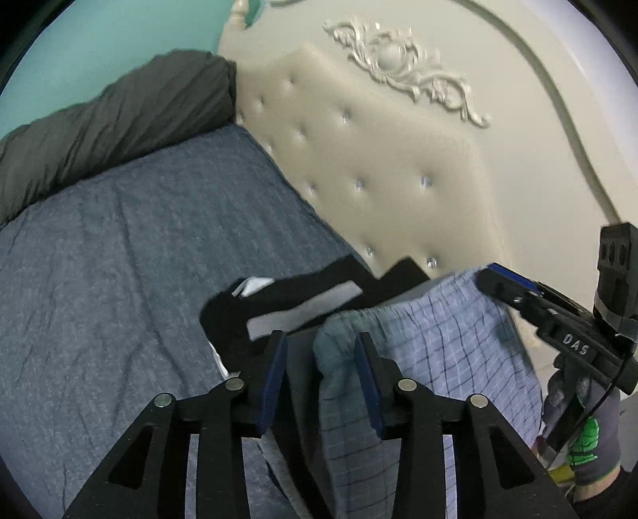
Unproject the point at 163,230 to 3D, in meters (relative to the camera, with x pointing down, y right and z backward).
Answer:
(-0.074, -0.275, -0.370)

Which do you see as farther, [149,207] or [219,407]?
[149,207]

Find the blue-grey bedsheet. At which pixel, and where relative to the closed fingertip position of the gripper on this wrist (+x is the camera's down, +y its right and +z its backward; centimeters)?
[120, 280], offset (-2.4, -31.7, -17.0)

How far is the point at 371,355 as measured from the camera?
3.74 inches

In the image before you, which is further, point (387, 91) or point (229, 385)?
point (387, 91)

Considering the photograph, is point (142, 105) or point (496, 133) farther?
point (142, 105)

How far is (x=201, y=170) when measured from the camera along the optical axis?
0.46 meters

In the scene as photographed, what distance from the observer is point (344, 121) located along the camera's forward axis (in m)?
0.37

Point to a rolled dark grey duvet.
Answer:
[112, 120]

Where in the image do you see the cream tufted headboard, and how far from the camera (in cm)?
(379, 160), 37.3 cm

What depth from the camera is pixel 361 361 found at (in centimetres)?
9.8

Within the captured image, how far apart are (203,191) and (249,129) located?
21.9 centimetres

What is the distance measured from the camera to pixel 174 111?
1.322 feet

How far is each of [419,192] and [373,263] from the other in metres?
0.18

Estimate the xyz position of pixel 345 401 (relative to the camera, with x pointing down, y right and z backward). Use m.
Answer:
(0.063, 0.013, -0.109)

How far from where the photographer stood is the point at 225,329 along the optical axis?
0.825ft

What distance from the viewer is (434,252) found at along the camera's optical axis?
1.274 feet

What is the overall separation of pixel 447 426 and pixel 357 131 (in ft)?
1.39

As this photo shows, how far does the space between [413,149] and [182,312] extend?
426 mm

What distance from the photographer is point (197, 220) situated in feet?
1.33
